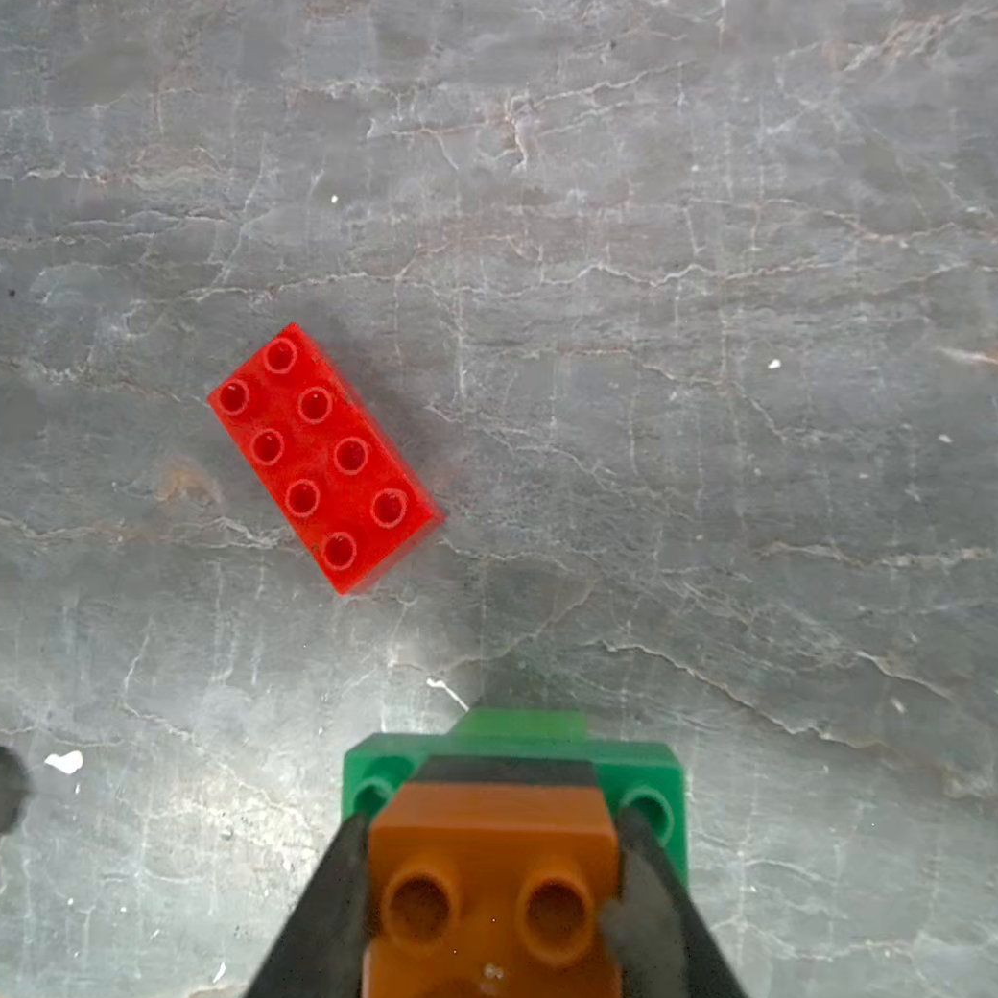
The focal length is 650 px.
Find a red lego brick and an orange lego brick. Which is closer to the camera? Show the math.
Red lego brick: at (347, 491), depth ≈ 16.9 cm
Orange lego brick: at (494, 864), depth ≈ 8.1 cm
Depths: 8.1 < 16.9
Closer: orange lego brick
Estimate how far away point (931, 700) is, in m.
0.165
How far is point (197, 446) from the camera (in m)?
0.195
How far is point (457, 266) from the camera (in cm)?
19.2
